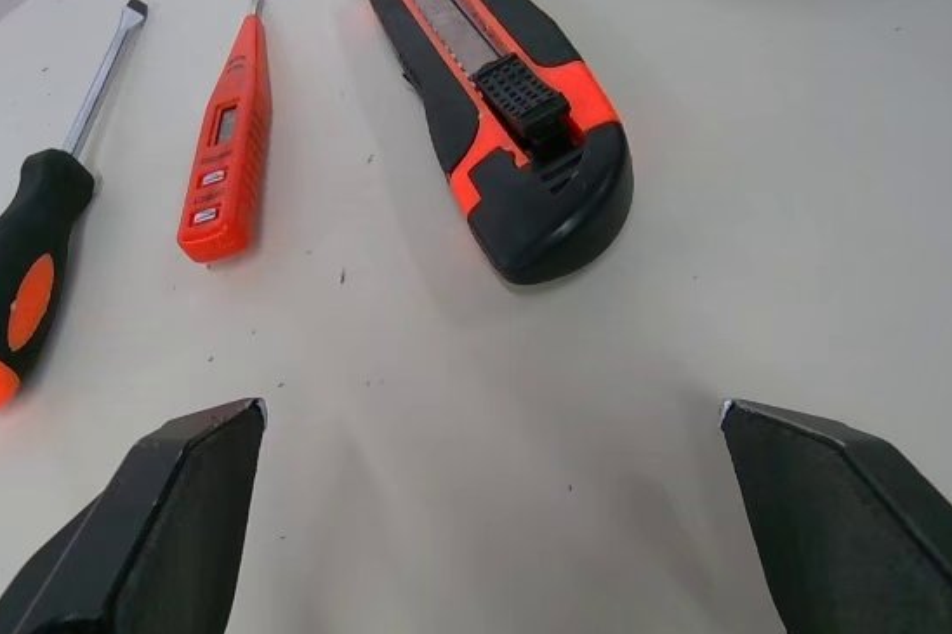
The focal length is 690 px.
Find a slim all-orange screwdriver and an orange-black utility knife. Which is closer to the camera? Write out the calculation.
Slim all-orange screwdriver: at (228, 165), depth ≈ 16.9 cm
Orange-black utility knife: at (530, 143), depth ≈ 13.7 cm
Comparison: 13.7 < 16.9
Closer to the camera: orange-black utility knife
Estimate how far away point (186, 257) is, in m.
0.172
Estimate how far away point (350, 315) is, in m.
0.143
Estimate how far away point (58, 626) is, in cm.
5.7
